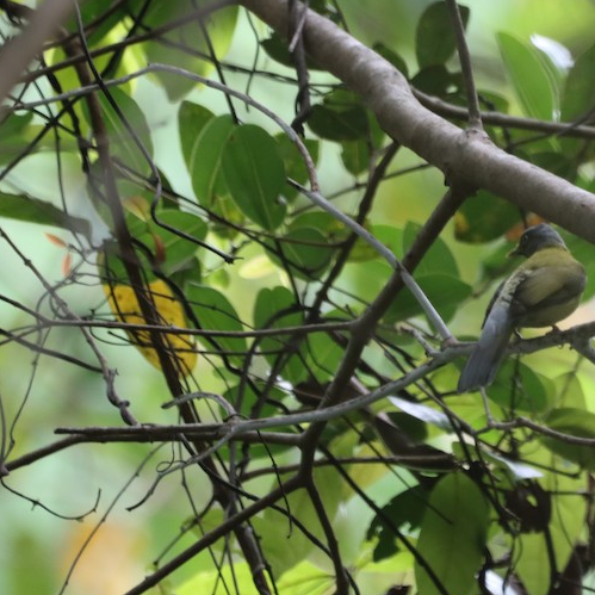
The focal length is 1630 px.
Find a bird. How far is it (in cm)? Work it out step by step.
Location: (526, 301)
Opposite edges: (462, 392), (564, 243)
Apparent size = √((564 − 462)² + (392 − 243)²) = 181 px
Real size ≈ 12.9 cm
Depth = focal length × real size ÷ apparent size = 1630 × 12.9 ÷ 181 = 116.2 cm
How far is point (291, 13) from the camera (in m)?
1.21
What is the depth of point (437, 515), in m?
1.29
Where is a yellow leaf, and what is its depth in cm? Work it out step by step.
Location: (162, 322)
Opposite edges: (116, 285), (194, 364)
Apparent size = √((194 − 116)² + (364 − 285)²) = 111 px
Real size ≈ 9.5 cm
Depth = focal length × real size ÷ apparent size = 1630 × 9.5 ÷ 111 = 139.5 cm
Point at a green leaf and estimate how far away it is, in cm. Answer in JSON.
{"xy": [450, 547], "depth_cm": 129.0}
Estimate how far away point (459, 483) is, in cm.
128.9
